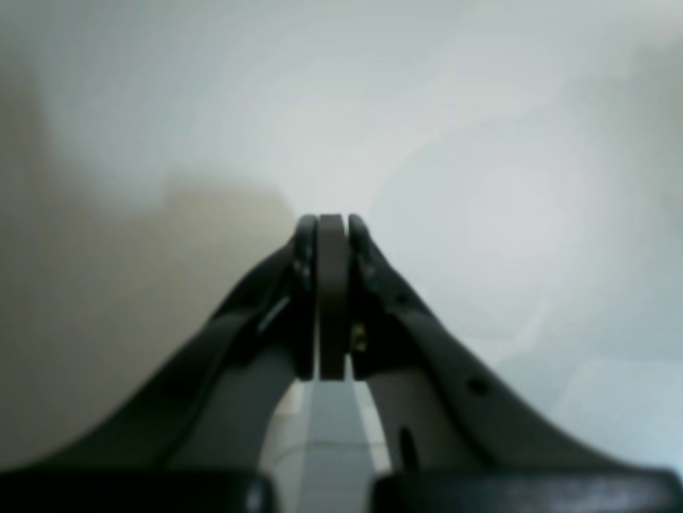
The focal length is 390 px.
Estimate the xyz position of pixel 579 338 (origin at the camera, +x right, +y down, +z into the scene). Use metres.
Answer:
(0.072, 0.025, 0.119)

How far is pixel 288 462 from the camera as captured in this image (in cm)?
12.4

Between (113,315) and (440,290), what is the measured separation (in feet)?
0.392

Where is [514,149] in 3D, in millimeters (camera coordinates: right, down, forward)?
(58, -36, 131)

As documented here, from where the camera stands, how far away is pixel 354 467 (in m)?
0.121

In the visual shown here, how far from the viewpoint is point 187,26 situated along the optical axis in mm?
157

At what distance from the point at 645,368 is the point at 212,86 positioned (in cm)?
17.6

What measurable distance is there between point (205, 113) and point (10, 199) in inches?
3.74

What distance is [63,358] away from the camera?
0.143 metres

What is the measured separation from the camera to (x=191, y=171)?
0.147 meters

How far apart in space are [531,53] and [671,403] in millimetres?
118

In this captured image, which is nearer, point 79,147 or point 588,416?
point 588,416

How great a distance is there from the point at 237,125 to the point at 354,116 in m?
0.045

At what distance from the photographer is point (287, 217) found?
13.8 cm

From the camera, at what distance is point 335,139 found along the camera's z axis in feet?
0.460

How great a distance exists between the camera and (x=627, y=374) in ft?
0.378

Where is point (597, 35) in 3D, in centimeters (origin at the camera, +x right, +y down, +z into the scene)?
(8.6, -7.4, 13.2)

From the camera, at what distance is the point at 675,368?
0.115m

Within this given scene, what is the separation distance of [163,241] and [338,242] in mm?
77
